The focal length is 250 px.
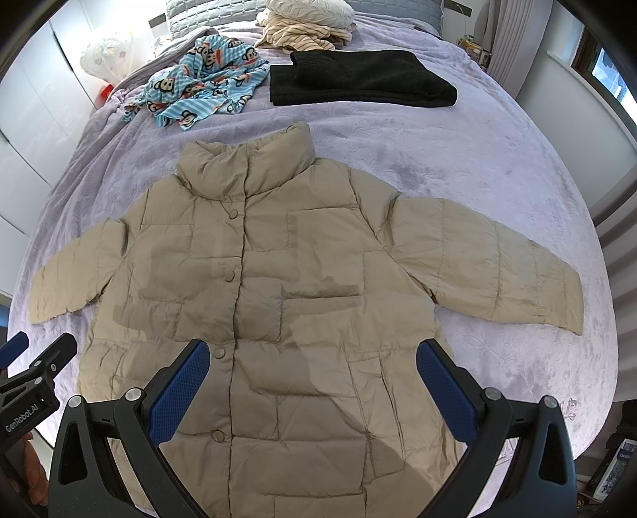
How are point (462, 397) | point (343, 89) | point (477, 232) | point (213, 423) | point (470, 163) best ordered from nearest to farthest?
point (462, 397)
point (213, 423)
point (477, 232)
point (470, 163)
point (343, 89)

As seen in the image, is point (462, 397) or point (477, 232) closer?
point (462, 397)

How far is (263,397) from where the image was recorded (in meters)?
0.248

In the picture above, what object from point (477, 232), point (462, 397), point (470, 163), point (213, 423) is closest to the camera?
point (462, 397)

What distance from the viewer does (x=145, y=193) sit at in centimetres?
36.0

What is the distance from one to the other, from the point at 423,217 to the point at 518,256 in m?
0.181

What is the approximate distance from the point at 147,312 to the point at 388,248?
13.75 inches

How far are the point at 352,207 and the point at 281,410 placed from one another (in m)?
0.277

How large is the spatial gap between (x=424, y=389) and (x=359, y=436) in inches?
3.64

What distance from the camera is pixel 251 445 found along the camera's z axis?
0.219 m

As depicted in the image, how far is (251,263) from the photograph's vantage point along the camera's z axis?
32.8 cm

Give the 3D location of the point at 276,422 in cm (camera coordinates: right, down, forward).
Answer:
(-3.8, 16.7, 23.4)

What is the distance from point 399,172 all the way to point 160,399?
0.435m

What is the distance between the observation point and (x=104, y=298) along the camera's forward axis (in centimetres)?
30.1

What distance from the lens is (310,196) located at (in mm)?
340

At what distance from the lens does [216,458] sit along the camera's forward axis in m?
0.208

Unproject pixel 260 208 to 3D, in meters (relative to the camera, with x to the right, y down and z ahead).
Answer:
(-0.076, -0.095, 0.358)

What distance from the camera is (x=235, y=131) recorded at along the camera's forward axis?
1.416ft

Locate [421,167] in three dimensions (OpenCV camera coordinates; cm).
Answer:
(19.8, -18.8, 38.6)

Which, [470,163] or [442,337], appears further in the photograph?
[470,163]

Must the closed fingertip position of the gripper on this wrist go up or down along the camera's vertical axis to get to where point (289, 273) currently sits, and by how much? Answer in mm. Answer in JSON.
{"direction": "up", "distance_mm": 34}

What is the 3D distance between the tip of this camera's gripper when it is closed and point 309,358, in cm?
15.4

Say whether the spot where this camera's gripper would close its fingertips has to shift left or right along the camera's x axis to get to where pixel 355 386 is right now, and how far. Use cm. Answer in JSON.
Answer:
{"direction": "right", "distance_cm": 4.9}

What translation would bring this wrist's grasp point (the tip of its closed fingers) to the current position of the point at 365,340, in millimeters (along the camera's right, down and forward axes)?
(62, 42, 145)

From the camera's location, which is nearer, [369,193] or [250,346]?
[250,346]

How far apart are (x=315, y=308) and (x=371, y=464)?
7.96 inches

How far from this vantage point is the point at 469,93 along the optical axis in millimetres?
504
